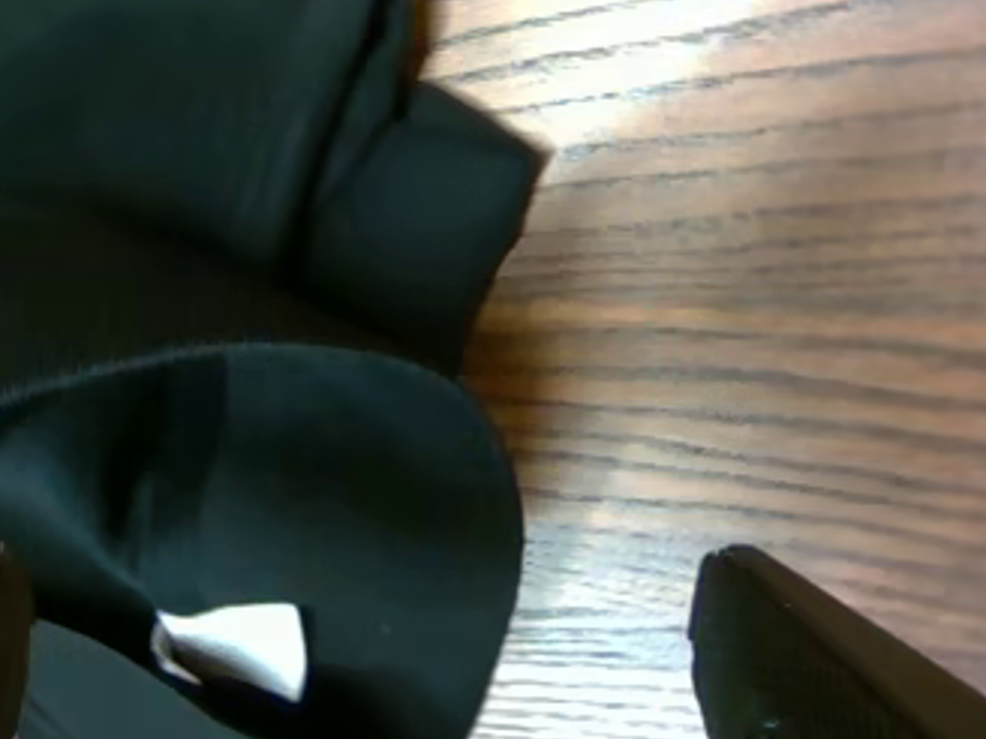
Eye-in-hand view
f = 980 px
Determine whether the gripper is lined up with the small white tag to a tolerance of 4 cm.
nope
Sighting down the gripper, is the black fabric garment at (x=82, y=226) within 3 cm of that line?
nope
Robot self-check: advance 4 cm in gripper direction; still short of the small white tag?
yep
